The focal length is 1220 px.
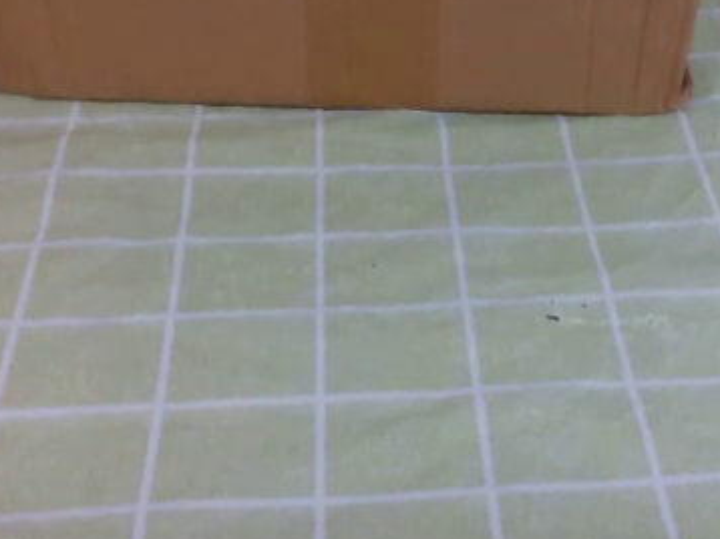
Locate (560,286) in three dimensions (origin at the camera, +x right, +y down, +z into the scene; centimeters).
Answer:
(6.8, 0.6, 40.9)

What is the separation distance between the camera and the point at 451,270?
41.7cm

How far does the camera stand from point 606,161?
18.29 inches

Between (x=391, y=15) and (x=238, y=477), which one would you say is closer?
(x=238, y=477)

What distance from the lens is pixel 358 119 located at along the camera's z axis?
0.489m

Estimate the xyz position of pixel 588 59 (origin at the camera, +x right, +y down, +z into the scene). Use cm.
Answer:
(8.8, -8.1, 46.7)

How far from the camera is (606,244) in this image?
42.6cm

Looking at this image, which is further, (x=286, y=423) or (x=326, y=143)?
(x=326, y=143)

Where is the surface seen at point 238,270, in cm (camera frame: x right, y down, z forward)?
(-4.1, 0.0, 42.0)

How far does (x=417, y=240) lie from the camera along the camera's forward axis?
430 mm

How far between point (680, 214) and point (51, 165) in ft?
0.767

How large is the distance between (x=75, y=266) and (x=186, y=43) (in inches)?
4.12

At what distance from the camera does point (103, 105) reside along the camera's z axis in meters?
0.500

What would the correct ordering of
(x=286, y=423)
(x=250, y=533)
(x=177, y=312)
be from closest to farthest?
(x=250, y=533), (x=286, y=423), (x=177, y=312)

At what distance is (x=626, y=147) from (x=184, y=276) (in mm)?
179

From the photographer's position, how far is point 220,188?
456 millimetres

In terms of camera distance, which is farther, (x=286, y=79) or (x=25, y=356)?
(x=286, y=79)

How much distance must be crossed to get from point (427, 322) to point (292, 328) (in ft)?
0.143

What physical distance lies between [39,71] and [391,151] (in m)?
0.141

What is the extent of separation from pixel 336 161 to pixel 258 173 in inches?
1.18

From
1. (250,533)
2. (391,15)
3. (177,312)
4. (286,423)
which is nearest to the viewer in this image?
(250,533)

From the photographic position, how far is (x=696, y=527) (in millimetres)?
328

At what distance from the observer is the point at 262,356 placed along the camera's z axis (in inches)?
15.22
